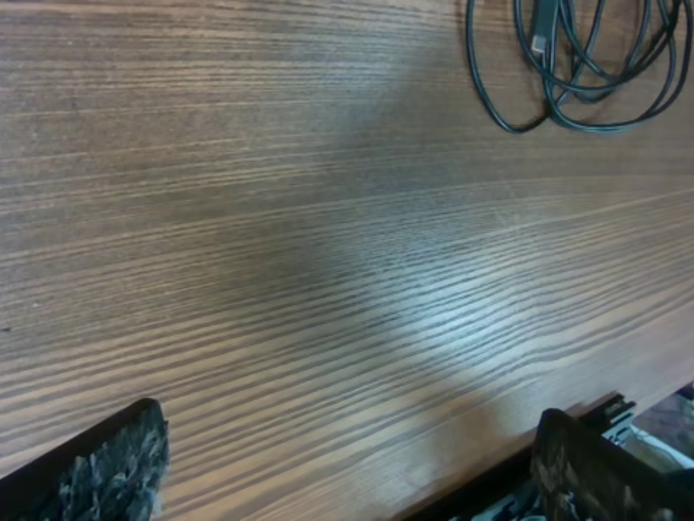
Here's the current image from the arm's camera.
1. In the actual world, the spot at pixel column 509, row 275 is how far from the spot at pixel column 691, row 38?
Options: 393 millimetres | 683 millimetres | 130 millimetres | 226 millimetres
226 millimetres
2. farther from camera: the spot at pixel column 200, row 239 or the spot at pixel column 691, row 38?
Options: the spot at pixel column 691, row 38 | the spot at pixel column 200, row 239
the spot at pixel column 691, row 38
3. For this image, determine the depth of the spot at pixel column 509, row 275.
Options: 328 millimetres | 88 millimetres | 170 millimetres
328 millimetres
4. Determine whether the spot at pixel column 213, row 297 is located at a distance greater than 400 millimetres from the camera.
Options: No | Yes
No
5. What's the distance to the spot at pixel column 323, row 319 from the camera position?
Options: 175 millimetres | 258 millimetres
258 millimetres
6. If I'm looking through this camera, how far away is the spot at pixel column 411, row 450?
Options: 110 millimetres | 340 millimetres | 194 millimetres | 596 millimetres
340 millimetres
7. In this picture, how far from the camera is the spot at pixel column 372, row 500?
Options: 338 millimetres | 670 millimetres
338 millimetres
